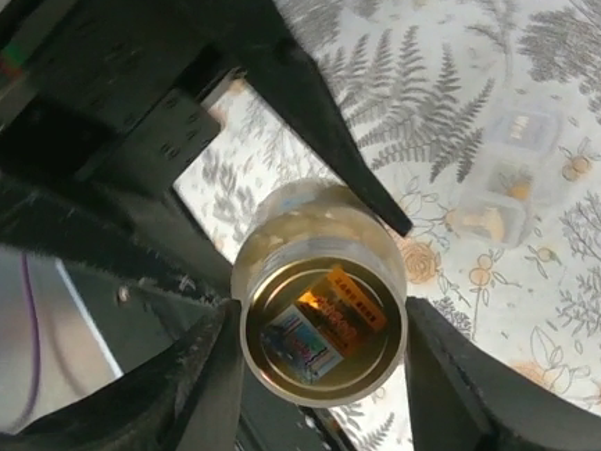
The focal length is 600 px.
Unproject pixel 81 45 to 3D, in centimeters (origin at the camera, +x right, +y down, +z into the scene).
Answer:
(-5.3, -4.3, 14.7)

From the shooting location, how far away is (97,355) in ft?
1.740

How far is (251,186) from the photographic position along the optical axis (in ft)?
1.555

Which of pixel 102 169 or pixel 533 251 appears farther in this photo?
pixel 533 251

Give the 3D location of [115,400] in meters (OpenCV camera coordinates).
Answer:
(-0.026, 0.025, 0.085)

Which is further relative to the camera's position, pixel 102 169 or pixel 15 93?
pixel 102 169

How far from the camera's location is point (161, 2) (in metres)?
0.156

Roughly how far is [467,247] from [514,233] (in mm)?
31

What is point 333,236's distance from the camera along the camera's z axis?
14.9cm

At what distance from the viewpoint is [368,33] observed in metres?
0.441

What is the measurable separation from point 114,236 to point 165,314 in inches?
13.27

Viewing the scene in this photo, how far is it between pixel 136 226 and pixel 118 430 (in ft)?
0.383

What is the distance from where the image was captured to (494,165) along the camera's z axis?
14.82 inches

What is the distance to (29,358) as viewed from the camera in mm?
572

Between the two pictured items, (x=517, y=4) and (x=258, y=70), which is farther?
(x=517, y=4)

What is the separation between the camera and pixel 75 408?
0.083 meters

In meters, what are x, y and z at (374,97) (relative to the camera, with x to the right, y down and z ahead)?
(0.053, -0.092, 0.432)

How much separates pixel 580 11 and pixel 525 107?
0.222 ft

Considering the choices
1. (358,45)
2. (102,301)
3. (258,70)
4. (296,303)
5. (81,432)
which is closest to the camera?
(81,432)

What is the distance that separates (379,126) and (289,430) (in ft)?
0.742

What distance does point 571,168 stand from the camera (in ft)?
1.175

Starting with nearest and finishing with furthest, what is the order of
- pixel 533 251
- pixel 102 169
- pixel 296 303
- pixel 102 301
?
pixel 296 303 → pixel 102 169 → pixel 533 251 → pixel 102 301

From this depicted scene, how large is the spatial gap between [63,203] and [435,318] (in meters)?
0.099
